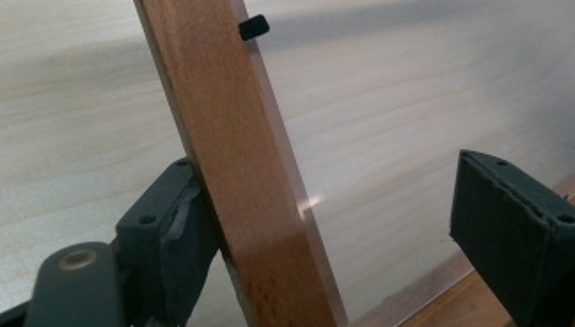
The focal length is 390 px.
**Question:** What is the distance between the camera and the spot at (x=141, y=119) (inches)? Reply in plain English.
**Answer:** The spot at (x=141, y=119) has a depth from the camera of 6.3 in.

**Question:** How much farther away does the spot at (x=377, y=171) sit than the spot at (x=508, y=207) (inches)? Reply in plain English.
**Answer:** With the spot at (x=508, y=207) set to zero depth, the spot at (x=377, y=171) sits at 4.4 in.

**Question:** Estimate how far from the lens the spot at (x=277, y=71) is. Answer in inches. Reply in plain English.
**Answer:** Seen from the camera, the spot at (x=277, y=71) lies at a depth of 7.6 in.

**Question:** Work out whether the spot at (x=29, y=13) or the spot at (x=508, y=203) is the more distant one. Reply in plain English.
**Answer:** Of the spot at (x=29, y=13) and the spot at (x=508, y=203), the one with the larger depth is the spot at (x=29, y=13).

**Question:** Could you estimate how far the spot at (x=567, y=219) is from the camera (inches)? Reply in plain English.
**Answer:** The spot at (x=567, y=219) appears at a camera distance of 2.5 in.

